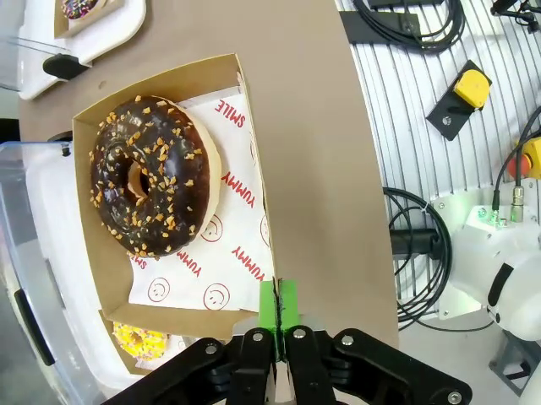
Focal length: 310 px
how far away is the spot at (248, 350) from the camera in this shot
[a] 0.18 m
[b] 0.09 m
b

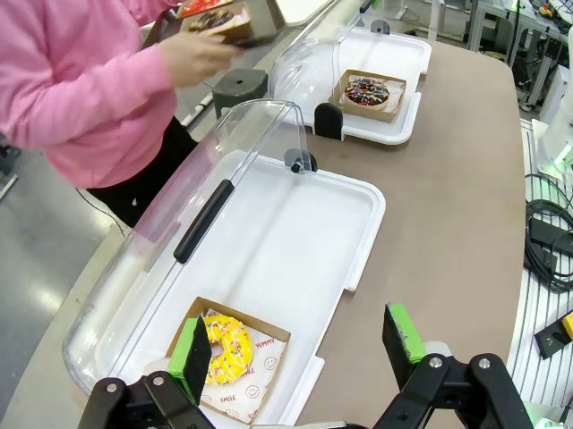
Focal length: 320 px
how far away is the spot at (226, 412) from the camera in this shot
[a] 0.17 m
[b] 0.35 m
b

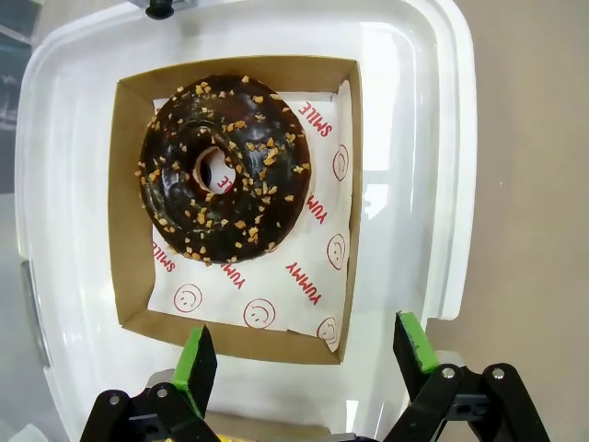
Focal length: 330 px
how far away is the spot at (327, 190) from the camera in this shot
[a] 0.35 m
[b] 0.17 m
b

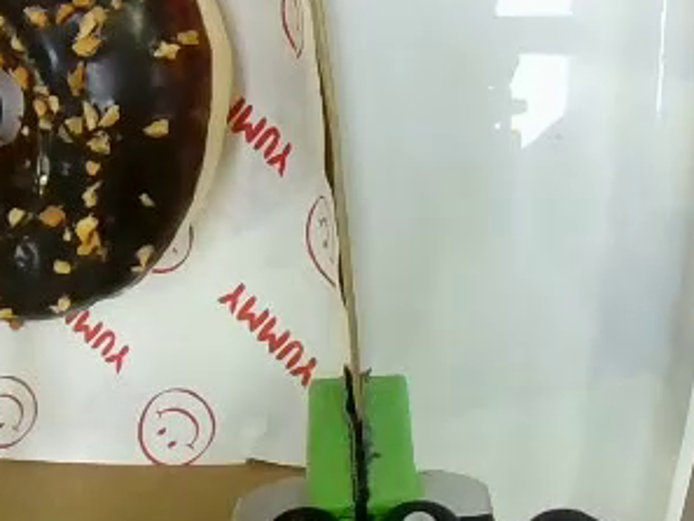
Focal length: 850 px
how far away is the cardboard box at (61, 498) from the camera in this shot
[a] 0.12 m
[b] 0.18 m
b

